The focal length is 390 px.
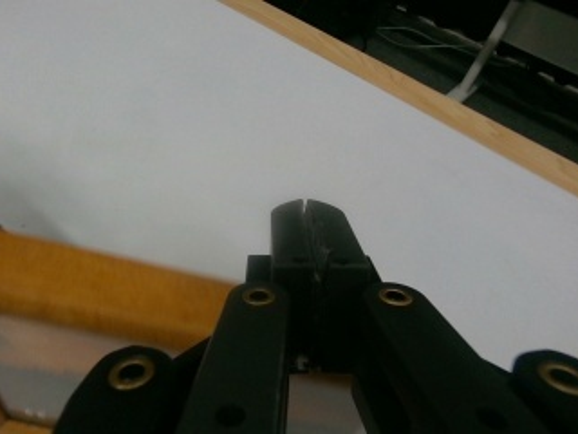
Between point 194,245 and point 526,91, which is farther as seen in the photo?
point 526,91

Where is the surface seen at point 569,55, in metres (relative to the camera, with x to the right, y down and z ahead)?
(0.935, -0.541, 1.364)

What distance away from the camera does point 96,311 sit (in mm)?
91

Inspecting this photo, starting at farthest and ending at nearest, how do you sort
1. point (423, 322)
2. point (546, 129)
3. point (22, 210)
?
point (546, 129)
point (22, 210)
point (423, 322)

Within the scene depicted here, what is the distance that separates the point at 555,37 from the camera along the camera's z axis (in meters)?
1.368

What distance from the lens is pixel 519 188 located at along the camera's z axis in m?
0.361

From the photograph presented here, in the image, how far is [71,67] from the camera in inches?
13.84

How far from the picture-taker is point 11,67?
0.337 meters

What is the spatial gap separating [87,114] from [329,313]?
0.314 meters

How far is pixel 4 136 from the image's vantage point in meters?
0.285

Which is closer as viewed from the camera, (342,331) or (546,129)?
(342,331)

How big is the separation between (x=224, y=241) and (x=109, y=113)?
0.162 meters

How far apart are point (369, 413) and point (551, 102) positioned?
2.173 meters

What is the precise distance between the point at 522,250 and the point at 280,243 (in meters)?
0.291

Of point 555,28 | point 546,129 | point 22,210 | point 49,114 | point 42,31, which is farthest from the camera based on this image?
point 546,129

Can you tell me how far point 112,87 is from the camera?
13.60 inches

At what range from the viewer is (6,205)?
249 millimetres

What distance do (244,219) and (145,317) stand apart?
7.45 inches

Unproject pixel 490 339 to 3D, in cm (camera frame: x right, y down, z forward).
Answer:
(12.8, 7.8, 25.9)

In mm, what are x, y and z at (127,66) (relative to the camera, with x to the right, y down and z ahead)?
(-157, -146, 369)

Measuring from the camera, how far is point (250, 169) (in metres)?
0.313

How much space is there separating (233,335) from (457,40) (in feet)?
7.427

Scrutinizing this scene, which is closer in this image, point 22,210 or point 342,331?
point 342,331
